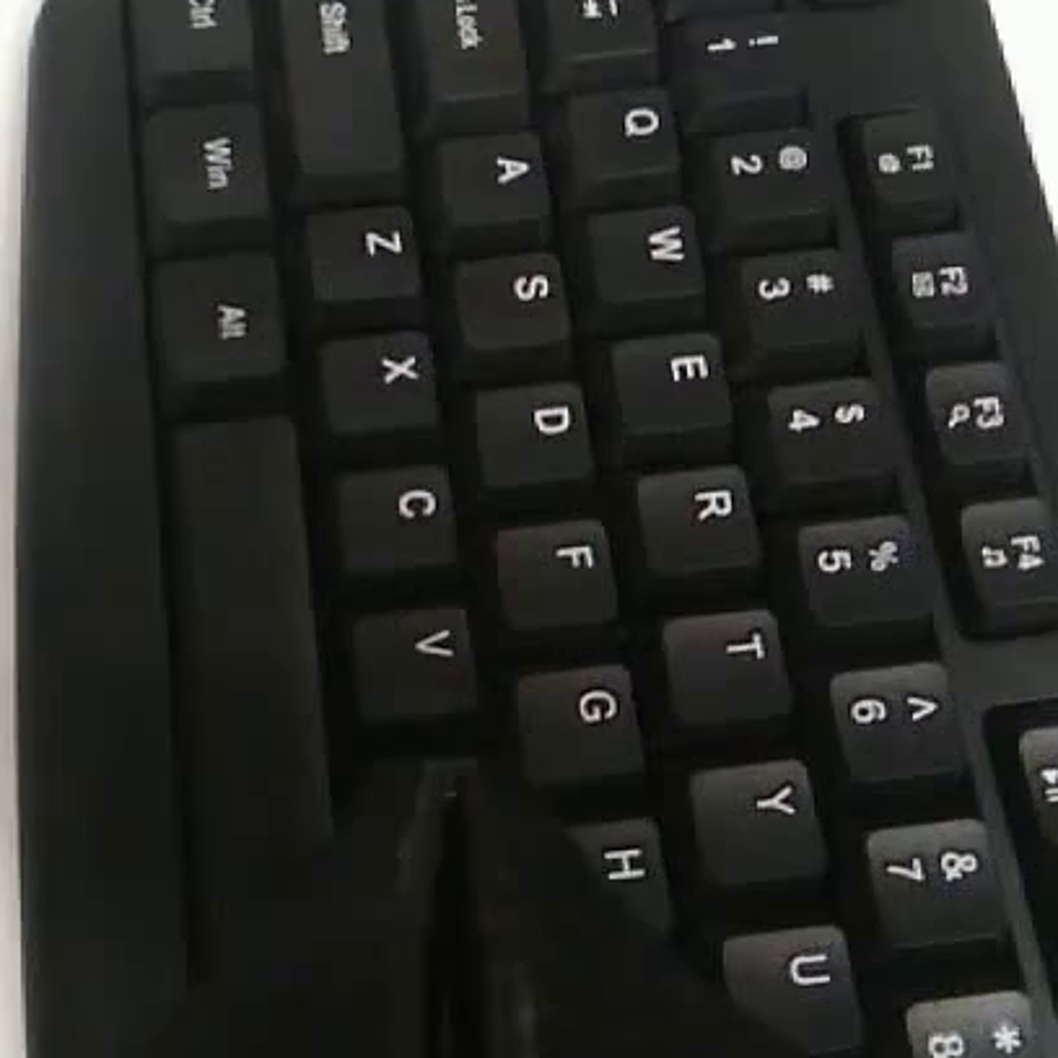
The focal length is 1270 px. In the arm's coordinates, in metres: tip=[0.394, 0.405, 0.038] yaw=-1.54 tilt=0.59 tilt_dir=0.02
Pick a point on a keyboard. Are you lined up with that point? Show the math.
Keyboard: pixel (571, 382)
Going straight down, the gripper lands at: (438, 904)
Gap right in the picture ~ 0.017 m
Gap up in the picture ~ 0.068 m
Picture right, in the arm's axes = (cos(yaw), sin(yaw)) = (cos(-1.54), sin(-1.54)) = (0.031, -1.000)
Picture up, in the arm's axes = (-sin(yaw), cos(yaw)) = (1.000, 0.031)
Move = gap right * picture right + gap up * picture up = 0.017 * (0.031, -1.000) + 0.068 * (1.000, 0.031) = (0.069, -0.015) m
Target = tip + move = (0.394, 0.405) + (0.069, -0.015) = (0.463, 0.390) m
Distance to move = sqrt(0.069**2 + (-0.015)**2) = 0.071 m
Lined up (within 0.02 m)? 0.071 >= 0.02, so no
